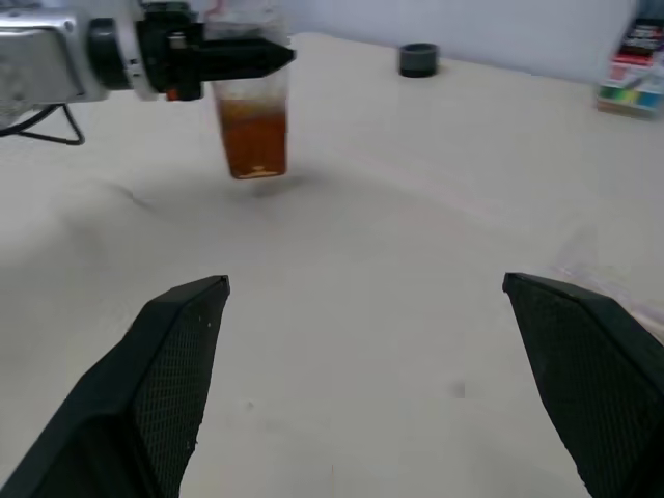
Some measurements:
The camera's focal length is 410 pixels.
How far off is the amber drink from whoever took this picture (inches)? Answer None if you can't see it. Approximately 14.4 inches
